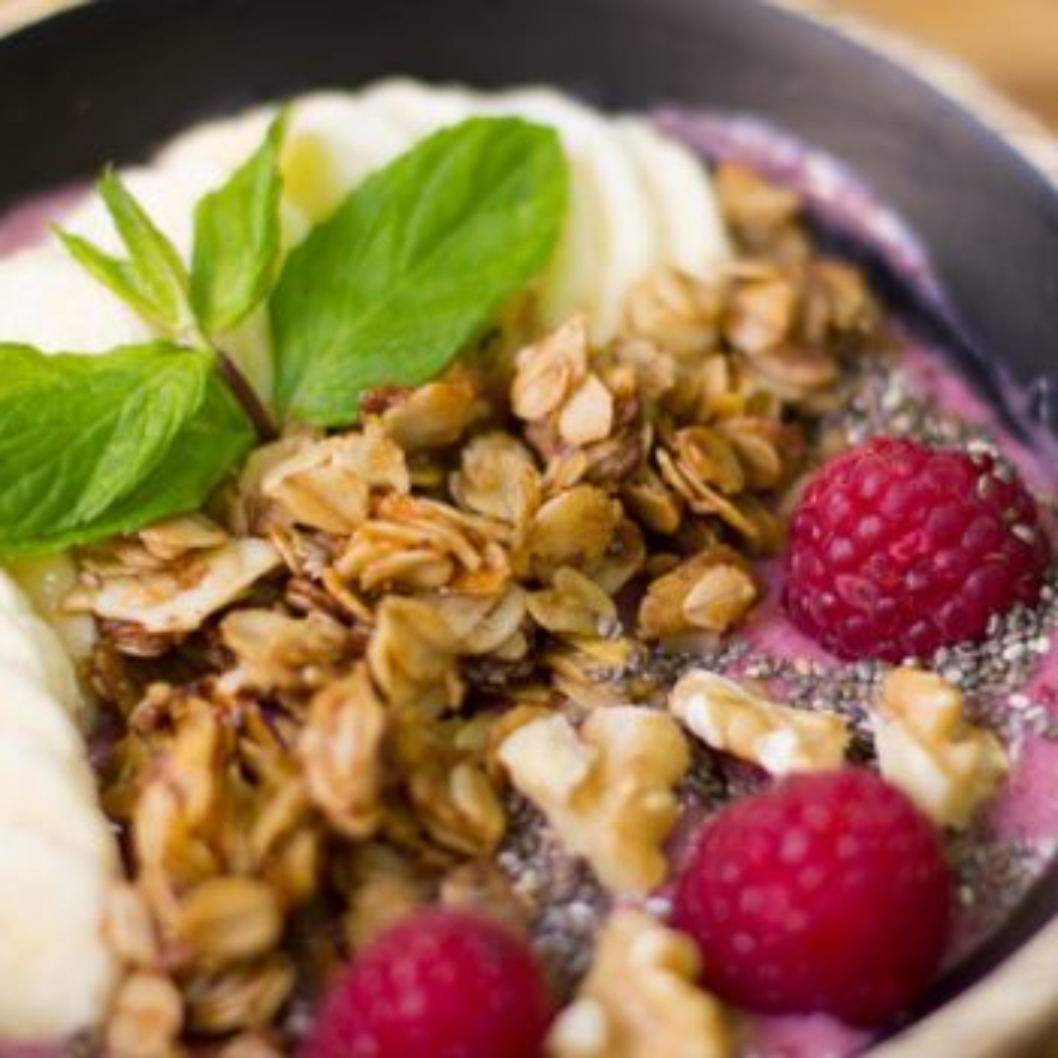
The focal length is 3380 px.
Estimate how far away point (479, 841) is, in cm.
25.0
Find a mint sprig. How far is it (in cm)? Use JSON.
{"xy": [176, 385], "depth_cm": 26.7}
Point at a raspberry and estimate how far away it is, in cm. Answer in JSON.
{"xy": [817, 899], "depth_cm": 23.9}
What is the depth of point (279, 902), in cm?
24.2
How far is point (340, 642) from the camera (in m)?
0.255
